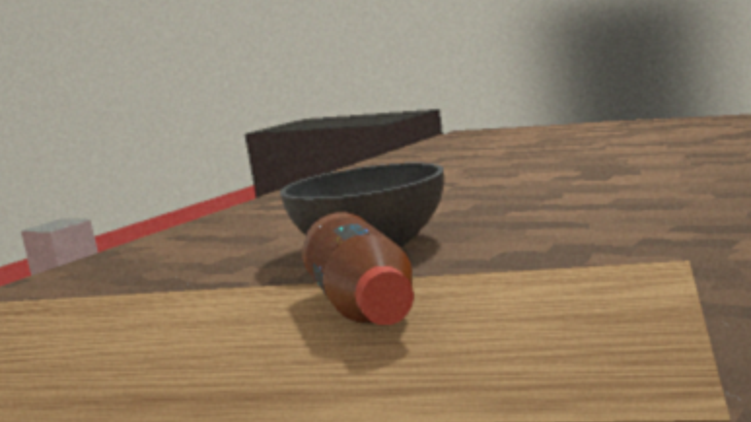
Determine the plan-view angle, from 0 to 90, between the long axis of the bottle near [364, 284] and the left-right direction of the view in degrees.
76
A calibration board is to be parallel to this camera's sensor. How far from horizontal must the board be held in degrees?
78
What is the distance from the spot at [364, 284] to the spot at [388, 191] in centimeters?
17
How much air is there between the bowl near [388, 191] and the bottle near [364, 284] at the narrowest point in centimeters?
3
